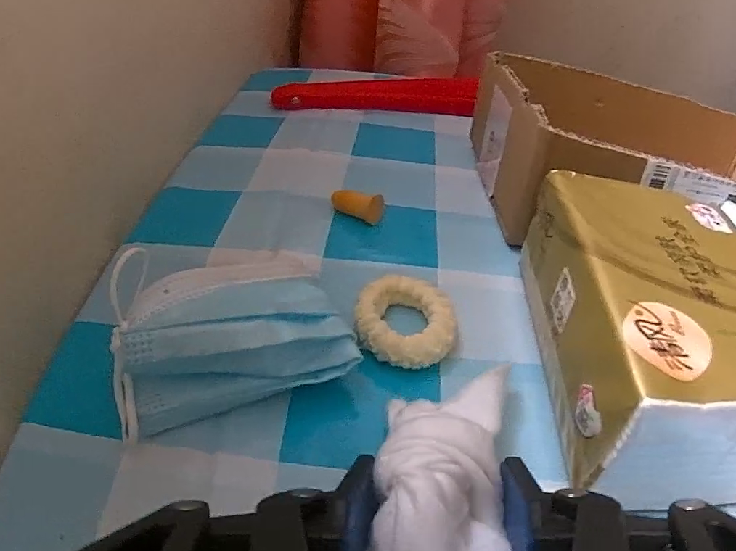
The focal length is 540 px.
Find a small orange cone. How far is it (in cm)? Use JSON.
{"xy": [359, 207], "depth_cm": 26.7}
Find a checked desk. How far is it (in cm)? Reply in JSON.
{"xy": [215, 470], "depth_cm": 16.1}
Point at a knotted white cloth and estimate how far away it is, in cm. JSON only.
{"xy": [440, 491], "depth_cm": 11.7}
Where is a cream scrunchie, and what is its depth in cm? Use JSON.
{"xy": [406, 322], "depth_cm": 22.2}
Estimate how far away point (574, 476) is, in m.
0.170
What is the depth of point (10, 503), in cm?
13.3
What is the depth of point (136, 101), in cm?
22.3
